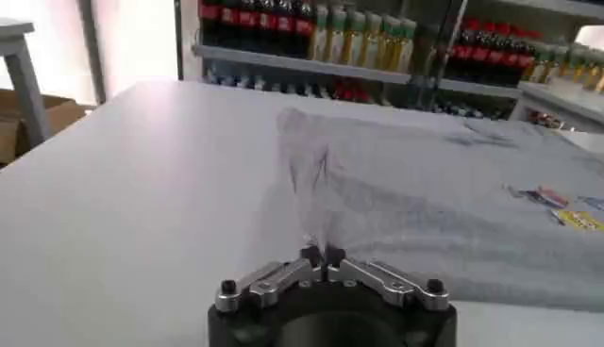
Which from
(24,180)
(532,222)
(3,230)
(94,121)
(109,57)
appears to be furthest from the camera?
(109,57)

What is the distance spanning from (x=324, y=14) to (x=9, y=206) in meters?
1.192

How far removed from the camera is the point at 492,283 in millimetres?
227

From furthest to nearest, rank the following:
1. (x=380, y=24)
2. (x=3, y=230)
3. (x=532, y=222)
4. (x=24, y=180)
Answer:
1. (x=380, y=24)
2. (x=532, y=222)
3. (x=24, y=180)
4. (x=3, y=230)

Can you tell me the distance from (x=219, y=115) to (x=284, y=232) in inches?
10.16

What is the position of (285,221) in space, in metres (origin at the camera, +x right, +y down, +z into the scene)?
(-0.015, 0.037, 0.265)

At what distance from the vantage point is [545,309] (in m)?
0.219

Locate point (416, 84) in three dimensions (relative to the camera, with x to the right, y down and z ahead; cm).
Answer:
(46.7, -38.3, 127.7)

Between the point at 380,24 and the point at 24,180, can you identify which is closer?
the point at 24,180

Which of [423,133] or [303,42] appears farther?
[303,42]

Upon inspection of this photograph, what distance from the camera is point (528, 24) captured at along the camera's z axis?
1.545m

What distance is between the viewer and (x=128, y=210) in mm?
249

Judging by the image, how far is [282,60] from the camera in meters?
1.217

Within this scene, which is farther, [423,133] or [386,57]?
[386,57]

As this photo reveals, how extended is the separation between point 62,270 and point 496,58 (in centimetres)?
159.2

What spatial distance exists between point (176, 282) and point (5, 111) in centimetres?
217.1

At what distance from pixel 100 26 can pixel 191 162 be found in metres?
1.783

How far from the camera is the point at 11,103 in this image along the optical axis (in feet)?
5.539

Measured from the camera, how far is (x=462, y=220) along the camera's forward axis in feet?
0.900

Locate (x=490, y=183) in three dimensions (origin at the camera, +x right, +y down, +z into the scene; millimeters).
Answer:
(228, 7, 377)

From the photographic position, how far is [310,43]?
124.5 centimetres

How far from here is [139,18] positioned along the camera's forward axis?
161.1cm

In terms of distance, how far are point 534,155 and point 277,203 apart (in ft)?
1.450
